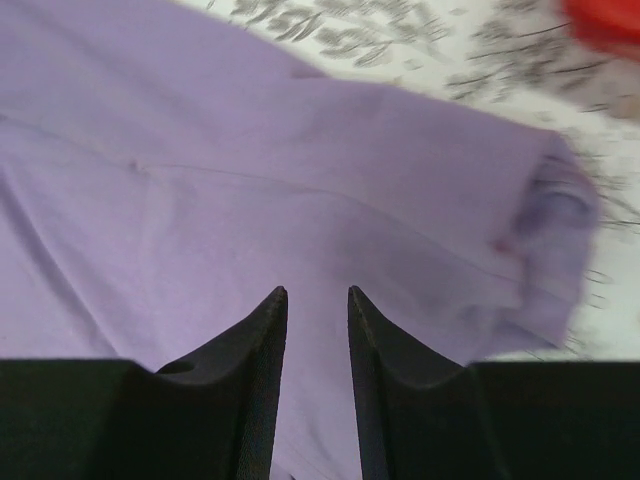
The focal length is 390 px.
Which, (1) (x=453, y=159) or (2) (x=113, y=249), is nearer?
(1) (x=453, y=159)

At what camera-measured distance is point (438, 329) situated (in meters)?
0.190

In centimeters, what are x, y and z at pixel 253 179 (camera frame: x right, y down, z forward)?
(-3.6, -3.5, 21.0)

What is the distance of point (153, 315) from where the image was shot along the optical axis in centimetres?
25.1

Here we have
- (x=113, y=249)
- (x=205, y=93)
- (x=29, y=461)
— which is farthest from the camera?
(x=113, y=249)

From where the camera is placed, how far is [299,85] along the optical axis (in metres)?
0.192

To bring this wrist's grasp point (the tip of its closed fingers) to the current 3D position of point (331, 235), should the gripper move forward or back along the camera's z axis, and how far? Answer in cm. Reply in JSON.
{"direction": "forward", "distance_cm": 5.2}

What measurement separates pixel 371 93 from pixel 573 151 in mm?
89

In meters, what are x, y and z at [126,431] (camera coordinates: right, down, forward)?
(-0.017, 0.017, 0.035)

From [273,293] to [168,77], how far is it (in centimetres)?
15.1

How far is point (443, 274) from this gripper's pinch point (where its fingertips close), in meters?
0.069

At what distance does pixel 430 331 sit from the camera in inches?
7.54

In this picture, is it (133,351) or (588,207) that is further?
(133,351)

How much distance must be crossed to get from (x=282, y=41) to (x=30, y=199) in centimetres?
21.0

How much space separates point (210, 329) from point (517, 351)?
6.65 inches

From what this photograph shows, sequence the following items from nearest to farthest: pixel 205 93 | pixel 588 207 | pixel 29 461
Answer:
pixel 29 461 < pixel 588 207 < pixel 205 93

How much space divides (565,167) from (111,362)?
0.588 feet

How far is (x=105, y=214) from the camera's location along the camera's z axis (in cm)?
24.9

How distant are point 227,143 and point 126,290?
0.400 feet

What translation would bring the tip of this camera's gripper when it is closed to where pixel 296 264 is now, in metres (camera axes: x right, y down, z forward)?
(-0.011, -0.008, 0.062)

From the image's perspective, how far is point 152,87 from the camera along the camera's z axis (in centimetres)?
22.0

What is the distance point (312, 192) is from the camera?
20.1cm

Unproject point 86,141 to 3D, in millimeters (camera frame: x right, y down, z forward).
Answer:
(-146, -64, 243)

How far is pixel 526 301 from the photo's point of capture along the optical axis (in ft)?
0.567

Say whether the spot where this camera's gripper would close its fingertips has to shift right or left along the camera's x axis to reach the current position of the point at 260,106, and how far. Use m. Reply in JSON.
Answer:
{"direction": "left", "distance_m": 0.029}

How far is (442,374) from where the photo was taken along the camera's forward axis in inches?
2.74
